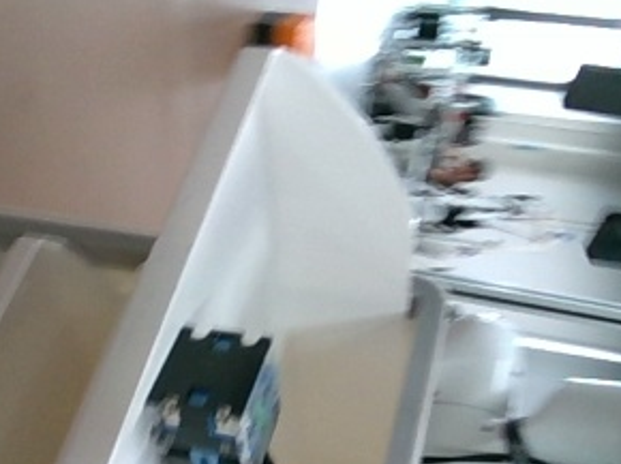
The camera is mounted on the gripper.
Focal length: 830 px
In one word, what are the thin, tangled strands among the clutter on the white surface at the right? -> Wires
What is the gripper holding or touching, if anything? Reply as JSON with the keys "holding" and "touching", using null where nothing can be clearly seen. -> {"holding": null, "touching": null}
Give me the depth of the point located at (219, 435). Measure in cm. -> 26.2 centimeters
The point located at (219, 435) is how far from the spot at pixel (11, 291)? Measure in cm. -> 17.7 centimeters
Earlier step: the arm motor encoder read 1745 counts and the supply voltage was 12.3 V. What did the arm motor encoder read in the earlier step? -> 1745 counts
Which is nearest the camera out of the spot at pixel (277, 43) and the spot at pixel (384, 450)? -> the spot at pixel (384, 450)
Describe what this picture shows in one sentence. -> A blurry, tilted indoor view shows a white curved panel with a black and blue boxy device in front of it, and a cluttered white work surface with wires and parts on the right.
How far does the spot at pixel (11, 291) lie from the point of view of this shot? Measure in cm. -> 39.0 centimeters
